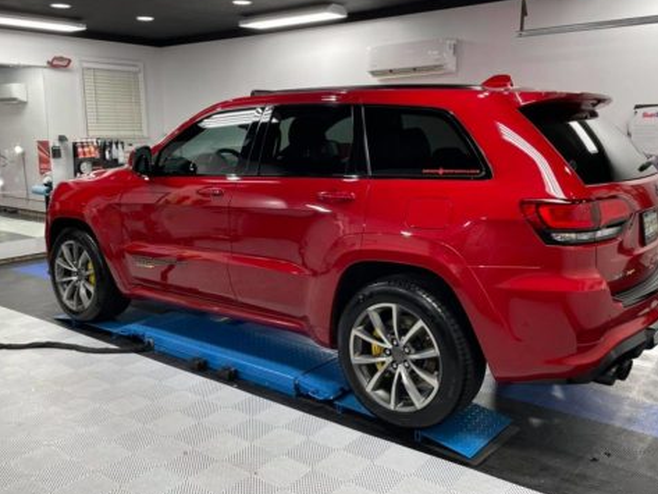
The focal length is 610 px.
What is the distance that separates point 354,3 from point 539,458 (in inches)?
196

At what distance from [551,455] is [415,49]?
14.7 feet

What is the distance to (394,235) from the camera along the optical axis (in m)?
2.75

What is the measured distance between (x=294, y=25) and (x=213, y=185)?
14.3 feet

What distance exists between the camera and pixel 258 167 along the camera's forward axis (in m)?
3.42

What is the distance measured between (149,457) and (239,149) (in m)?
1.72

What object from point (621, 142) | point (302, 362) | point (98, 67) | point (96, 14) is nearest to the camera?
point (621, 142)

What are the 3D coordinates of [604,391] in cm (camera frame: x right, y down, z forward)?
(155, 81, 341)

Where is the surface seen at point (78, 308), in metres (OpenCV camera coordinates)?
(-1.85, 0.45, 4.60)

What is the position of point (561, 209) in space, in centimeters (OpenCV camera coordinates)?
(91, -15, 235)

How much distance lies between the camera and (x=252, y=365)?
11.7ft

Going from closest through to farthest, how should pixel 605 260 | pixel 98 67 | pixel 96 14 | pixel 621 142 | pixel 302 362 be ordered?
pixel 605 260 < pixel 621 142 < pixel 302 362 < pixel 96 14 < pixel 98 67

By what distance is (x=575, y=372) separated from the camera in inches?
96.0

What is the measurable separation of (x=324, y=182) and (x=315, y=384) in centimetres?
109

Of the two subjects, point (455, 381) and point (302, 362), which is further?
point (302, 362)

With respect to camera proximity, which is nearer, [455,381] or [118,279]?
[455,381]

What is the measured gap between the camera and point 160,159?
397 cm

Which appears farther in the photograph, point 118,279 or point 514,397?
point 118,279

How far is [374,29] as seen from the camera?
6.69 metres

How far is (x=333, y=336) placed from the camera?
3.17m

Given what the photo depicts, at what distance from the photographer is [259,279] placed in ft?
11.1

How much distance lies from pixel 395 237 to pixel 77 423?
6.20 ft

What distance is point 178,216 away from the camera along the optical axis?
3753 millimetres
